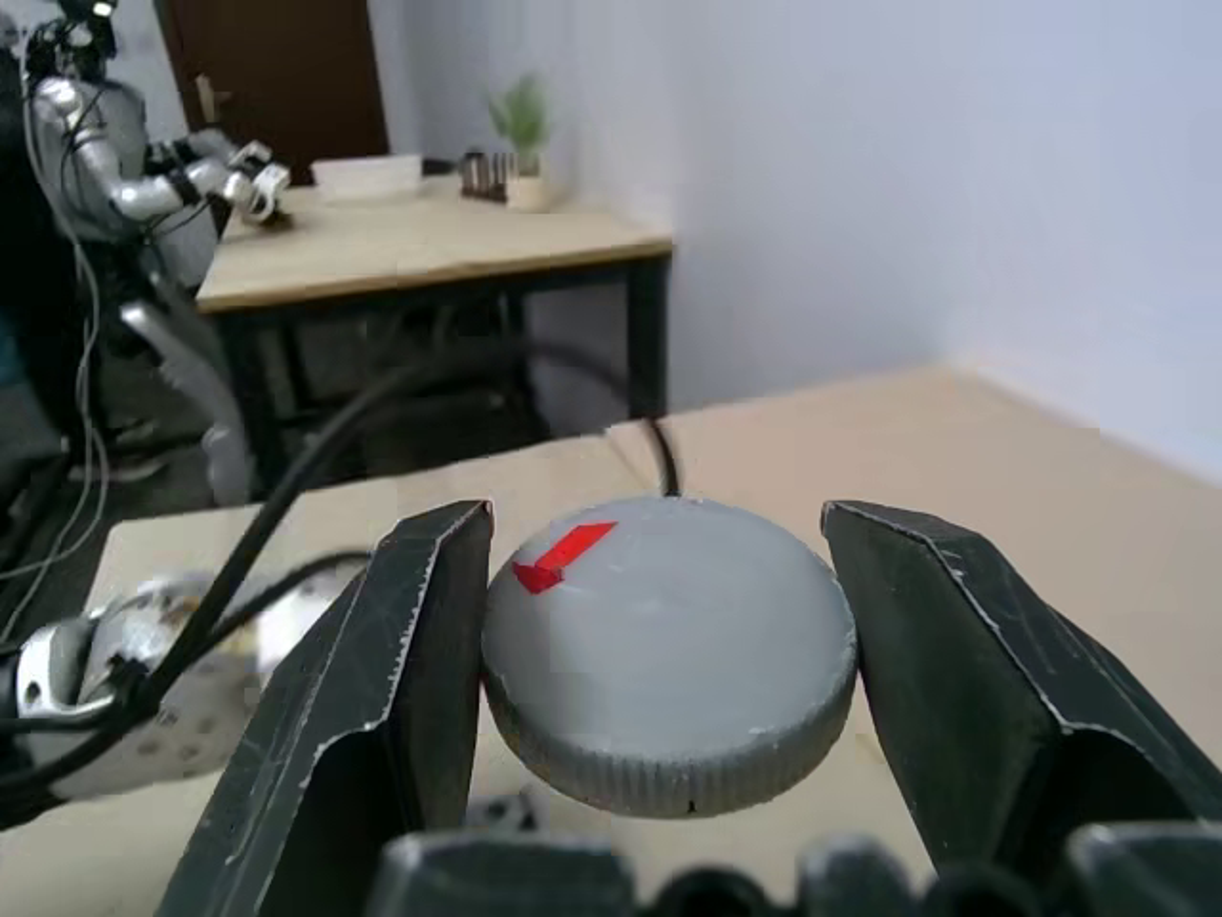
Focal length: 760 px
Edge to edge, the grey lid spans 4.3 cm.
